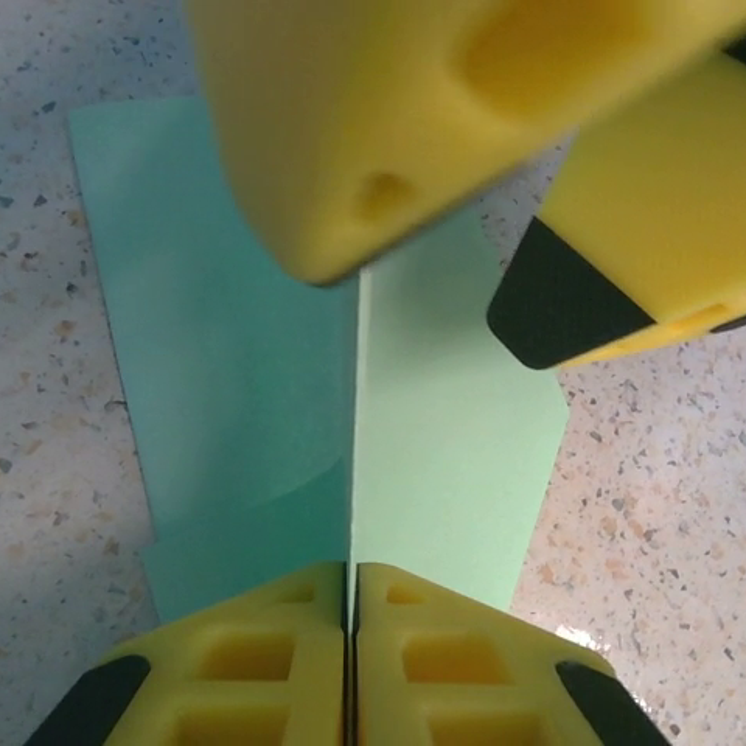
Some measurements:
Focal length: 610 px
Prompt: Across and up/down, how far is the paper plane located at (445,421) from where the TCP is pointing?
A: 0.020 metres to the left; 0.003 metres up B: 0.020 metres to the right; 0.003 metres up
Response: B

Prompt: Project the fingertip-to-paper plane located at (445,421) vector onto the approach axis: how long is it?
A: 0.027 metres B: 0.047 metres
Response: B

